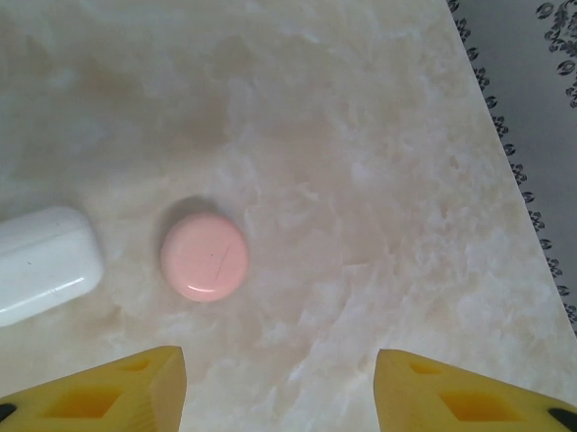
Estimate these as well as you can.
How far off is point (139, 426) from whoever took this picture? ~6.3 cm
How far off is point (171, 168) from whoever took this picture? ~22.7 cm
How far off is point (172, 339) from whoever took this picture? ~21.0 cm
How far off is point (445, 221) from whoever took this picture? ~33.2 cm
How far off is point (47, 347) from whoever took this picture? ~18.2 cm
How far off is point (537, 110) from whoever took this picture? ~41.9 cm
